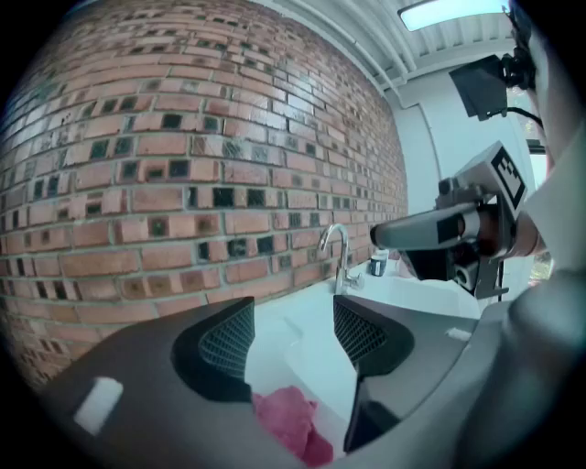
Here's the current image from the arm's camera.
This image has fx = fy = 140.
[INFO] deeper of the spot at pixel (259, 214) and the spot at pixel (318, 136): The spot at pixel (318, 136).
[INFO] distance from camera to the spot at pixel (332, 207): 500 millimeters.
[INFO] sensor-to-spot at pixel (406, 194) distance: 1157 millimeters.
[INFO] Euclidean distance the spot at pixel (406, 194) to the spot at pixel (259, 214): 1510 millimeters.
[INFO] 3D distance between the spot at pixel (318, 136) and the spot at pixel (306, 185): 208 millimeters.
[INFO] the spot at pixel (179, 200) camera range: 235 millimeters.
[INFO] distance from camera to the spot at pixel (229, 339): 64 millimeters.
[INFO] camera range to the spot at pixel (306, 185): 423 millimeters.
